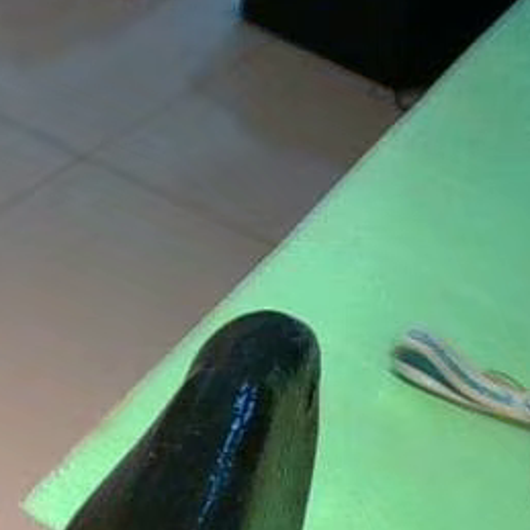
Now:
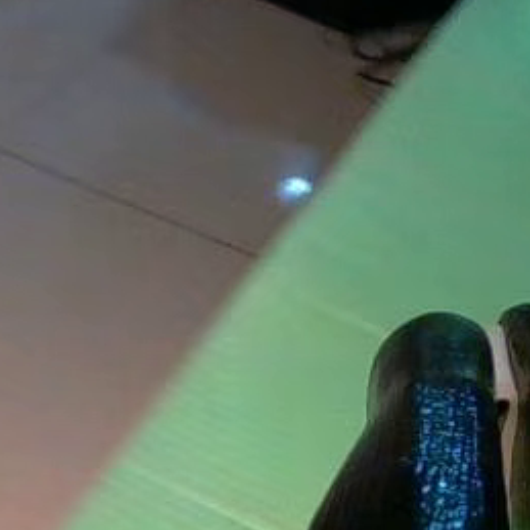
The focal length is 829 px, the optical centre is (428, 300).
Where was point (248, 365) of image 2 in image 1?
[371, 178]
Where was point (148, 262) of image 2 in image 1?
[216, 259]
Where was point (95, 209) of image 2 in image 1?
[174, 214]
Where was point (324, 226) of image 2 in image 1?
[409, 124]
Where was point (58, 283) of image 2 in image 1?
[141, 269]
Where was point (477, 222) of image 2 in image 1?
[497, 132]
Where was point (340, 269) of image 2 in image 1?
[419, 144]
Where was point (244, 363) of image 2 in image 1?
[369, 177]
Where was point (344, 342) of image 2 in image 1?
[421, 175]
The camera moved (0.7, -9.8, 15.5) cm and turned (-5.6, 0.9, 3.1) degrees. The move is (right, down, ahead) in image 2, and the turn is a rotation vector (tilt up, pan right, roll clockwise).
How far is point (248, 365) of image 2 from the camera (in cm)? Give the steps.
In image 1: (371, 178)
Lens distortion: small
With the camera's turn undone = (371, 178) rotated by (5.6, -0.9, -3.1) degrees = (348, 97)
Parallax in y = 97 − 365 = -268 px
Pixels from centre = 97 − 300 = -203 px
Depth = (focal length × move down − pixels from centre × move ahead) ÷ parallax = (829 × (-9.8) − (-203) × 15.5) ÷ (-268) = (-8124.2 − (-3146.5)) ÷ (-268) = -4977.7 ÷ (-268) = 18.6 cm
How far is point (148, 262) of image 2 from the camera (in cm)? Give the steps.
In image 1: (216, 259)
Lens distortion: small
With the camera's turn undone = (216, 259) rotated by (5.6, -0.9, -3.1) degrees = (196, 189)
Parallax in y = 189 − 262 = -73 px
Pixels from centre = 189 − 300 = -111 px
Depth = (focal length × move down − pixels from centre × move ahead) ÷ parallax = (829 × (-9.8) − (-111) × 15.5) ÷ (-73) = (-8124.2 − (-1720.5)) ÷ (-73) = -6403.7 ÷ (-73) = 87.7 cm
